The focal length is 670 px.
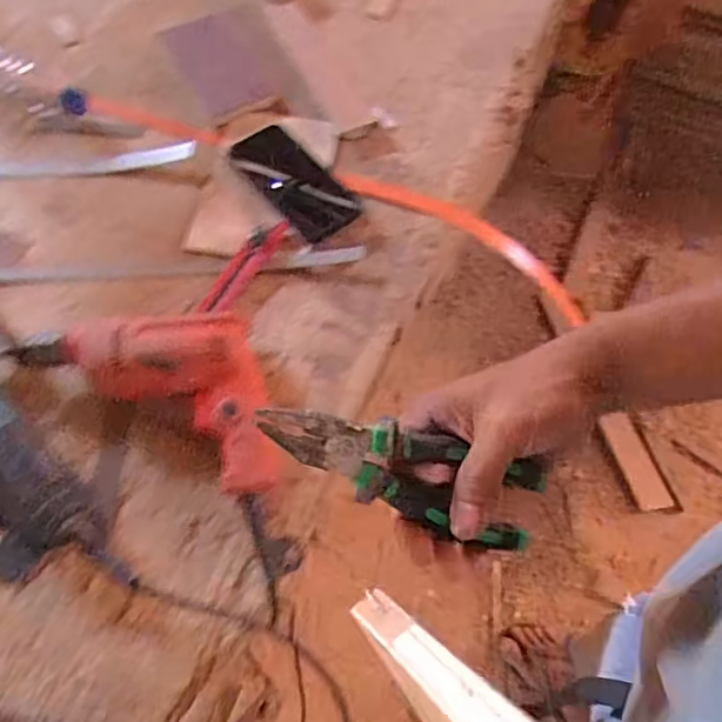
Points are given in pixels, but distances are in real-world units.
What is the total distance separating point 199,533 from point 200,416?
0.100 m

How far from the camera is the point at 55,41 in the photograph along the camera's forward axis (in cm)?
85.3

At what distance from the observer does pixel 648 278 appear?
1.711m

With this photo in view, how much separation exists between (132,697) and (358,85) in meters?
0.705

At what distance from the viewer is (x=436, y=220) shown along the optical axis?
730mm

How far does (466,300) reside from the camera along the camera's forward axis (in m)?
1.597

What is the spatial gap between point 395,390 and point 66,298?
0.908 meters

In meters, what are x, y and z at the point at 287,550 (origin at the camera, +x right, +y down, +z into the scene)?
(-0.061, 0.156, 0.550)

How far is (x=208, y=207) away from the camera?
720mm

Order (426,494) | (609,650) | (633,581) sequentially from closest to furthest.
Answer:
1. (426,494)
2. (609,650)
3. (633,581)

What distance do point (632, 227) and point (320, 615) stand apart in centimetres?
124.6

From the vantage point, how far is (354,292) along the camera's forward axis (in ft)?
2.238

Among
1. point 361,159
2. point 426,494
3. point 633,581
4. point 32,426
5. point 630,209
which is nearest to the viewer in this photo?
point 426,494

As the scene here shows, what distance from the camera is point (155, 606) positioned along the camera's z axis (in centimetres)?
53.0

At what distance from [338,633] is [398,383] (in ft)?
1.733

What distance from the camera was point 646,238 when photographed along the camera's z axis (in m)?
1.758

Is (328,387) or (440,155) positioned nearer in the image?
(328,387)

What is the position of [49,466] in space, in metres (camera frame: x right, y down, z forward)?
(-0.273, 0.092, 0.575)

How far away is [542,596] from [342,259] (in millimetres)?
919

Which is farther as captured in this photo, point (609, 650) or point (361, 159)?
point (361, 159)

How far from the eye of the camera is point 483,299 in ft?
5.278

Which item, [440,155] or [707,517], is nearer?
[440,155]

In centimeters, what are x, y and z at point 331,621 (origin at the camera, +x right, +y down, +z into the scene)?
(-5.6, 47.4, 122.7)
